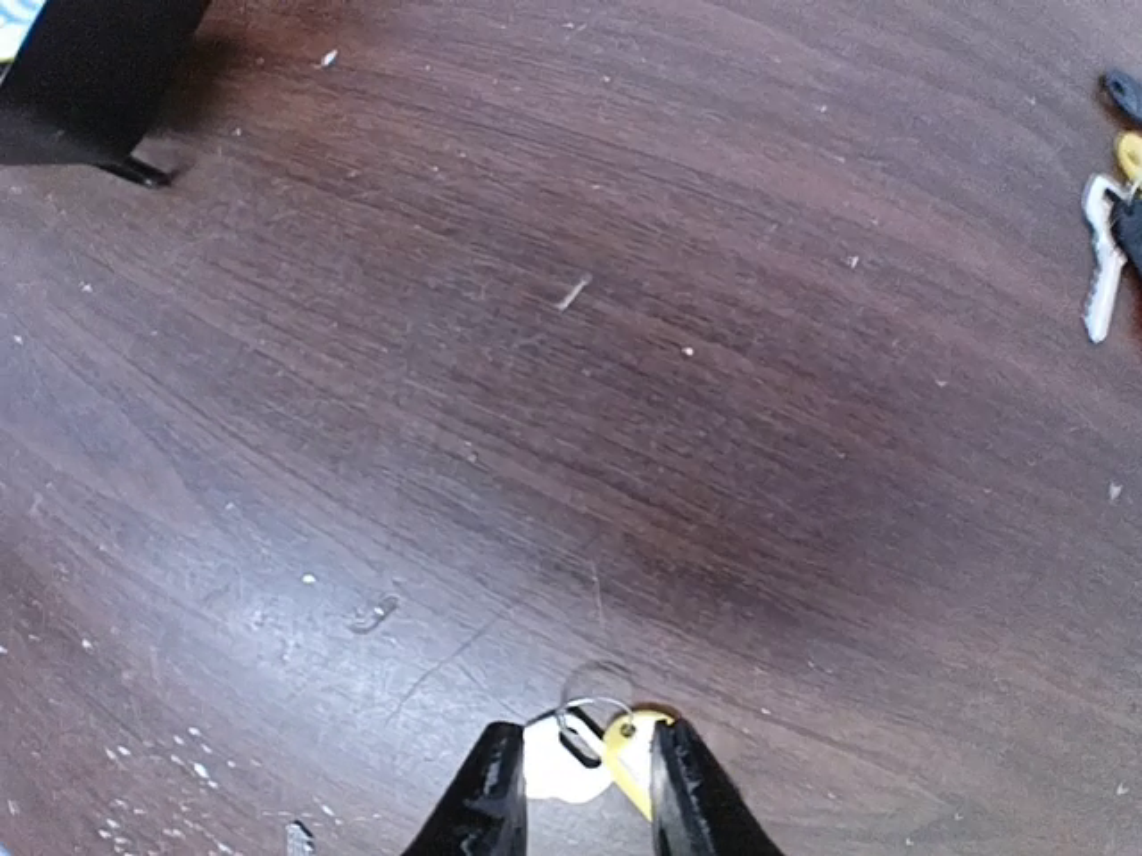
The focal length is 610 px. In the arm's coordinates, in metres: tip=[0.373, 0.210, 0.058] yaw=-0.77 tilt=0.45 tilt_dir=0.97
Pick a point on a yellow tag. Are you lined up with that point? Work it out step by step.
Yellow tag: at (628, 740)
Where the gripper would land: (604, 652)
Offset right in the picture ≈ 0.006 m
Offset up in the picture ≈ -0.025 m
Picture right, in the arm's axes = (cos(yaw), sin(yaw)) = (cos(-0.77), sin(-0.77)) = (0.718, -0.696)
Picture up, in the arm's axes = (-sin(yaw), cos(yaw)) = (0.696, 0.718)
Move = offset right × picture right + offset up × picture up = 0.006 × (0.718, -0.696) + (-0.025) × (0.696, 0.718) = (-0.013, -0.022) m
Target = tip + move = (0.373, 0.210) + (-0.013, -0.022) = (0.360, 0.188) m
Distance to move = √((-0.013)² + (-0.022)²) = 0.026 m
Lined up (within 0.02 m)? 0.026 ≥ 0.02, so no
